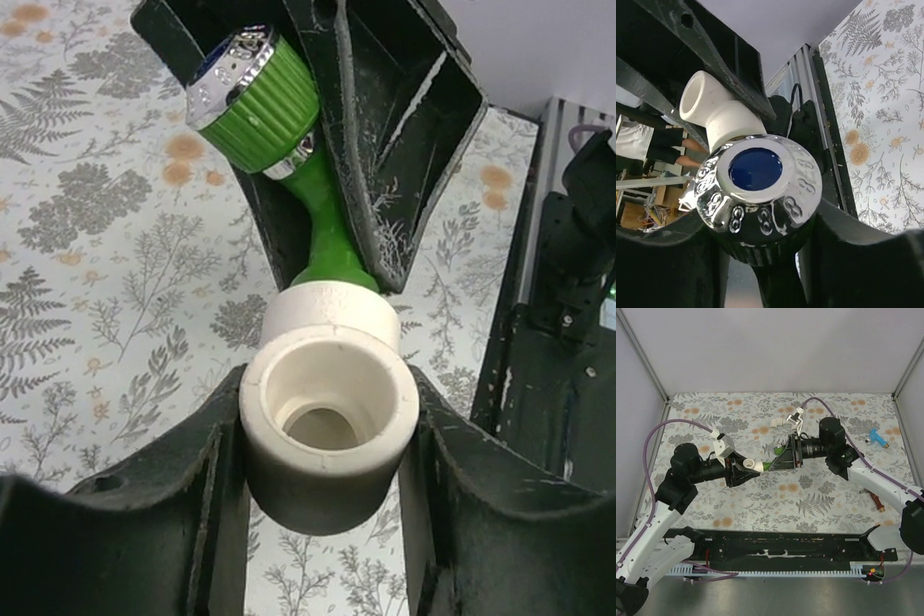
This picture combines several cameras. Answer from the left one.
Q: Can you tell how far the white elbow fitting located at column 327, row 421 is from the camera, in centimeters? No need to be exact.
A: I'd estimate 12 centimeters.
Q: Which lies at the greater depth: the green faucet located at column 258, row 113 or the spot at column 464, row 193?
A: The spot at column 464, row 193 is further.
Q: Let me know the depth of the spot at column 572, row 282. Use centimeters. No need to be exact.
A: I'd estimate 53 centimeters.
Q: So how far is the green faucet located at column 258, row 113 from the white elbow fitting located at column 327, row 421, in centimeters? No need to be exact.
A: Approximately 9 centimeters.
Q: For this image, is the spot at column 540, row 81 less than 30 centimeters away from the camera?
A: No.
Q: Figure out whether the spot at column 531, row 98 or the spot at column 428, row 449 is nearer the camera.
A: Going with the spot at column 428, row 449.
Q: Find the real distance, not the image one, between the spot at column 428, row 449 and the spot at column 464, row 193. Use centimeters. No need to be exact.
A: 56 centimeters
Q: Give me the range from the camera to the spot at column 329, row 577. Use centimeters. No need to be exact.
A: Somewhere near 38 centimeters.
